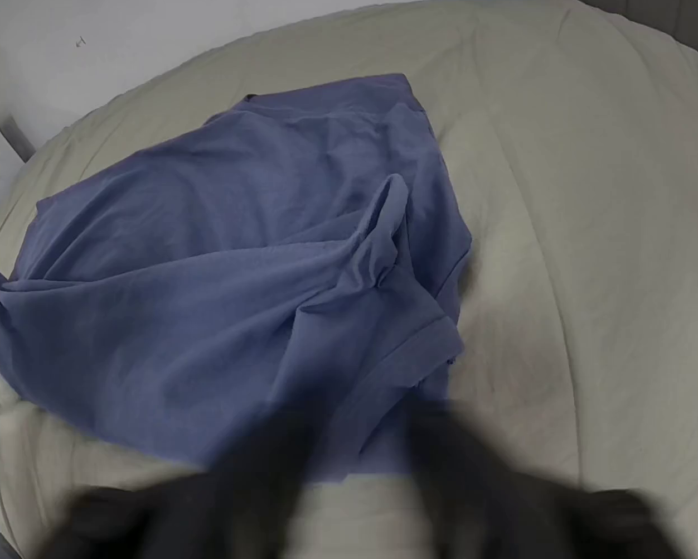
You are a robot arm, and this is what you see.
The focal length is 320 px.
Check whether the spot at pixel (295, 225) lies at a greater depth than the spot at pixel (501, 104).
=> no
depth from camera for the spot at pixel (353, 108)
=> 0.257 m
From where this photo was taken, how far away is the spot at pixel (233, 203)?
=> 0.235 m
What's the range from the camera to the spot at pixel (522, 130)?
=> 0.224 m
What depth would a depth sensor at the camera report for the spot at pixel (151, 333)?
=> 0.195 m
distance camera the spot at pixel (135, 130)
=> 0.437 m
